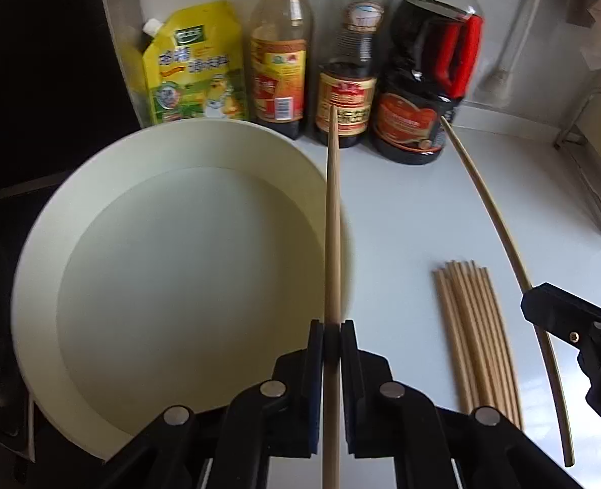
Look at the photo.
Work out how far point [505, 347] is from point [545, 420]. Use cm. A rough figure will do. roughly 9 centimeters
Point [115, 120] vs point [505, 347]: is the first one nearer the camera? no
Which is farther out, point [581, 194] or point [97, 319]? point [581, 194]
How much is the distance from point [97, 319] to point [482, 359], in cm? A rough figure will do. roughly 34 centimeters
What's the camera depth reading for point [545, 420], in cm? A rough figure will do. roughly 19 centimeters
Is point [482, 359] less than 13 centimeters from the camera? no
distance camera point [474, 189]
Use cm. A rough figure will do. roughly 34 centimeters
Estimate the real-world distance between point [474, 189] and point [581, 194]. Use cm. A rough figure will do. roughly 25 centimeters
